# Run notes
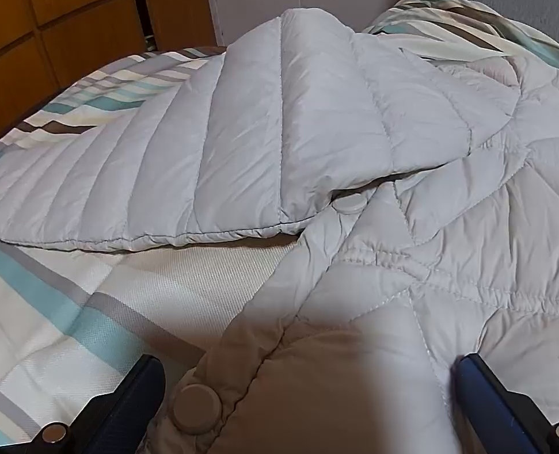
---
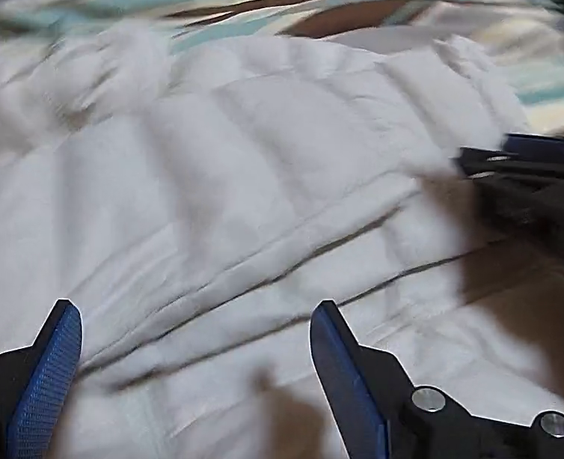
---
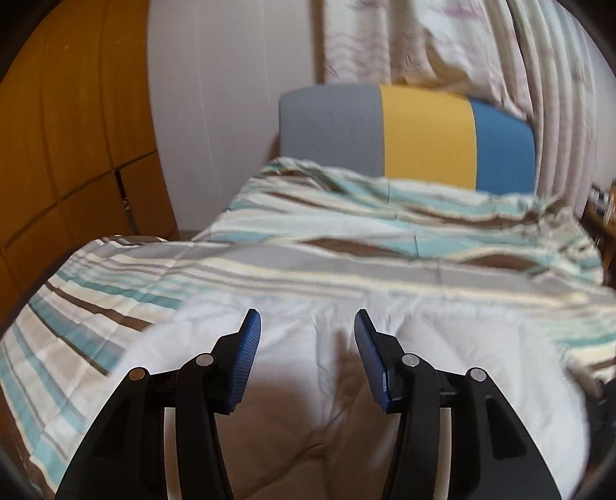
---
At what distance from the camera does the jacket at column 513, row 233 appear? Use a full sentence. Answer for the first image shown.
The camera is separated from the jacket at column 513, row 233 by 110 mm.
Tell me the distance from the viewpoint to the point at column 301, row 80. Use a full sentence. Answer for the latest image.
Seen from the camera, the point at column 301, row 80 lies at a depth of 889 mm.
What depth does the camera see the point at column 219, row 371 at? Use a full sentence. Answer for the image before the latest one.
The point at column 219, row 371 sits 153 mm from the camera.
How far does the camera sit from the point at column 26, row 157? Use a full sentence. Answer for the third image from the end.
Measured from the camera, the point at column 26, row 157 is 296 mm away.
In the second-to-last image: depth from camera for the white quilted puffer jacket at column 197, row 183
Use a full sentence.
The image puts the white quilted puffer jacket at column 197, row 183 at a depth of 192 mm.
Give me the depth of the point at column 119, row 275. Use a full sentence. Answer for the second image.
Along the camera's viewing axis, the point at column 119, row 275 is 158 mm out.
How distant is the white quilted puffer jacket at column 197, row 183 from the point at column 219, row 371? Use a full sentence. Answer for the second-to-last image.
The point at column 219, row 371 and the white quilted puffer jacket at column 197, row 183 sit about 80 mm from each other.
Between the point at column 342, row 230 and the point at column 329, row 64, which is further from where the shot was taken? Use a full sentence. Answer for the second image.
Comparing how far the point at column 329, row 64 and the point at column 342, row 230 are from the camera, the farther is the point at column 329, row 64.
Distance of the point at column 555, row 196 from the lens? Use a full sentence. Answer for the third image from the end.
From the lens, the point at column 555, row 196 is about 119 mm away.
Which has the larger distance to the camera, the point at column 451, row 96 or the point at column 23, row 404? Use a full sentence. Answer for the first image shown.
Of the two, the point at column 451, row 96 and the point at column 23, row 404, the farther is the point at column 451, row 96.
